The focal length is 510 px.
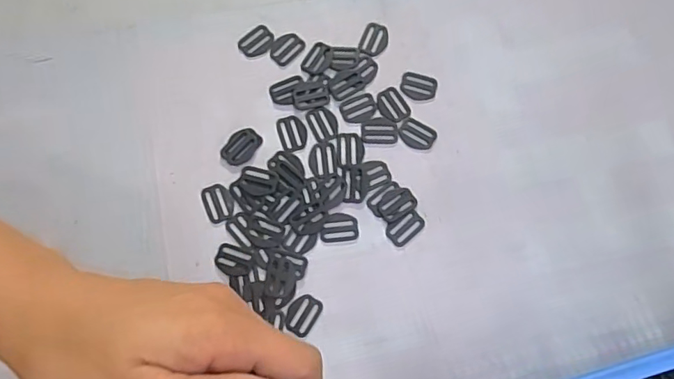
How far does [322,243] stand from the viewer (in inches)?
16.86

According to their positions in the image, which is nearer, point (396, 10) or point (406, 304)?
point (406, 304)

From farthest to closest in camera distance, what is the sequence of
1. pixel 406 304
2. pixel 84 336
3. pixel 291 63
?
pixel 291 63
pixel 406 304
pixel 84 336

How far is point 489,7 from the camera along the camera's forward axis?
1.558 feet

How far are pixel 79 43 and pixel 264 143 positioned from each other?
0.197m

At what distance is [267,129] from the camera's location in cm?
44.9

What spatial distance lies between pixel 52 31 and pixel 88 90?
71 millimetres

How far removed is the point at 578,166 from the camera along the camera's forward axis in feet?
1.467

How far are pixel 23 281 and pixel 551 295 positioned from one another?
1.231 feet

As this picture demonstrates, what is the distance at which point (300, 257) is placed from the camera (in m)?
0.423

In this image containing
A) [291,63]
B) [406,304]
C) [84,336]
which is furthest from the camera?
[291,63]

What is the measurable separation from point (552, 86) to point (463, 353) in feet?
0.828

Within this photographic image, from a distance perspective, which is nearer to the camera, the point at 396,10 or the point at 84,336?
the point at 84,336

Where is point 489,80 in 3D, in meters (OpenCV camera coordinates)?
(0.139, -0.099, 0.465)

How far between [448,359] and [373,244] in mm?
110

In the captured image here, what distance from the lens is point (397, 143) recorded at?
45.0 cm

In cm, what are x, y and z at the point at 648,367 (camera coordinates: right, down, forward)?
(19.1, 10.9, 31.3)

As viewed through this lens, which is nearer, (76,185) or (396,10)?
(76,185)

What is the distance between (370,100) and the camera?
18.05 inches

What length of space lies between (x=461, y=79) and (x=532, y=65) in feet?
0.230

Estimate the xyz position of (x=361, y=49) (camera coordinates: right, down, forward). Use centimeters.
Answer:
(2.2, -12.8, 46.8)

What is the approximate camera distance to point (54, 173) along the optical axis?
1.422ft

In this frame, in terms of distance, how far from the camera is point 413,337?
415 mm
